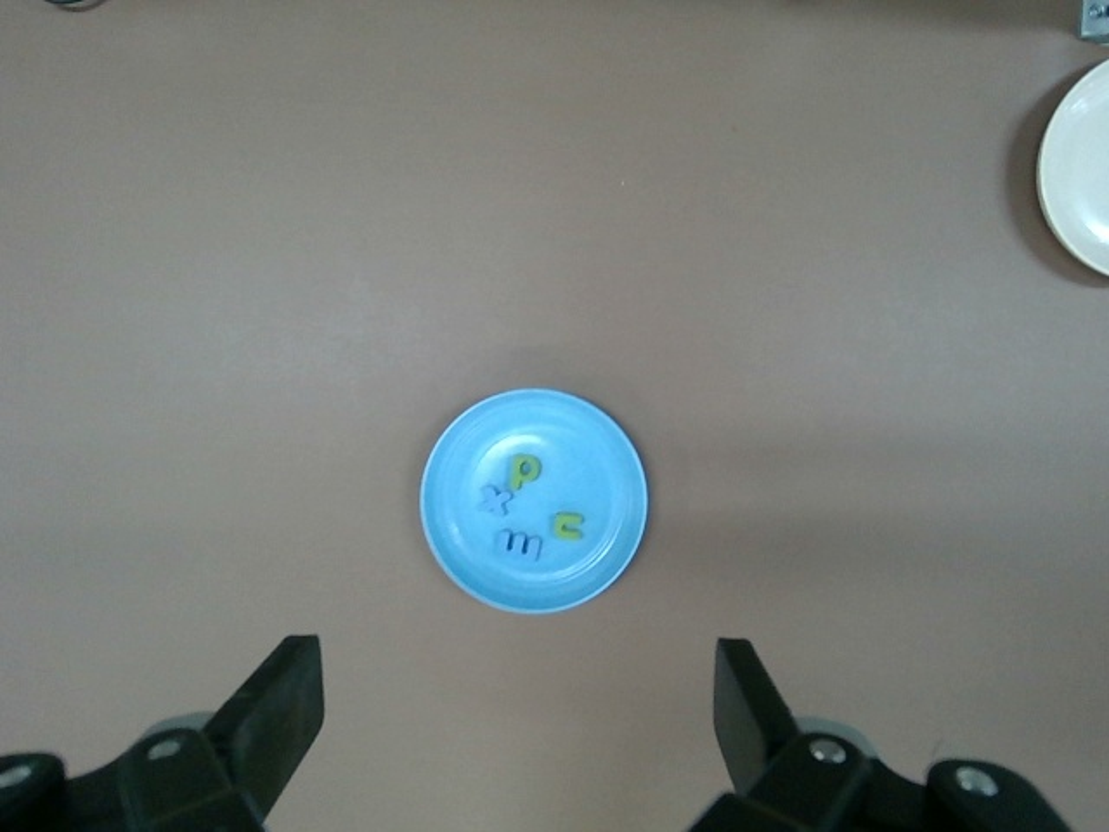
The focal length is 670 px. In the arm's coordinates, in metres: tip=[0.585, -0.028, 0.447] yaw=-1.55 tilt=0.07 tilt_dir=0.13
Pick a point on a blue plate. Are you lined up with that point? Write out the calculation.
Blue plate: pixel (532, 493)
Spot straight below the gripper: (553, 480)
Error right in the image ≈ -0.019 m
Error up in the image ≈ -0.011 m
Image right, in the arm's axes = (cos(yaw), sin(yaw)) = (cos(-1.55), sin(-1.55)) = (0.021, -1.000)
Image up, in the arm's axes = (-sin(yaw), cos(yaw)) = (1.000, 0.021)
Move = error right * image right + error up * image up = -0.019 * (0.021, -1.000) + (-0.011) * (1.000, 0.021) = (-0.011, 0.019) m
Goal = tip + move = (0.585, -0.028) + (-0.011, 0.019) = (0.574, -0.009) m
Length of the move = sqrt((-0.011)^2 + 0.019^2) = 0.022 m
Lined up (within 0.02 m)? 0.022 >= 0.02, so no
